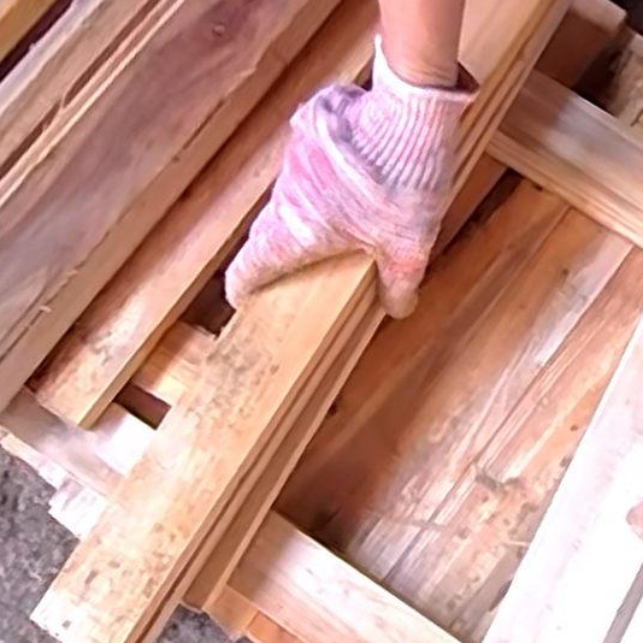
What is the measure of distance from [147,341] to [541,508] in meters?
0.272

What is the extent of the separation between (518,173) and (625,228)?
0.275 feet

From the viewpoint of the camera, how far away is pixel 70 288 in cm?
51.7

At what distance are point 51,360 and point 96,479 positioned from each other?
79 millimetres

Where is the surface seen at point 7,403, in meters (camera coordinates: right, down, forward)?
(-0.186, 0.050, 0.528)

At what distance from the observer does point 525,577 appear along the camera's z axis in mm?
474

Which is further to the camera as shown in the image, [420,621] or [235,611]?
[235,611]

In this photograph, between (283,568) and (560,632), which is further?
(283,568)

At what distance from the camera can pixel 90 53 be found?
20.77 inches

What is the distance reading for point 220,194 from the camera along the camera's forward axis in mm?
554

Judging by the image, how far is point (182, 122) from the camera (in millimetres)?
520

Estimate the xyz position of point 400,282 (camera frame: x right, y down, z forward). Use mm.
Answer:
(46, -23, 492)

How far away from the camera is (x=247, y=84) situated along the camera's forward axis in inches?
21.04

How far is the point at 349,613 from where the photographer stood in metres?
0.496

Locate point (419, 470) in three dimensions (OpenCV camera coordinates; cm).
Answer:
(6.5, 9.9, 55.1)

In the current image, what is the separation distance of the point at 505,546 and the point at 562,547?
0.065 meters

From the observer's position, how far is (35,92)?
0.524m

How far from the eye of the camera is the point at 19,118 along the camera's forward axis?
523mm

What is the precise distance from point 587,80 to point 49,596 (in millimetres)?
501

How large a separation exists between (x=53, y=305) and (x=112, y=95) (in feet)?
0.410
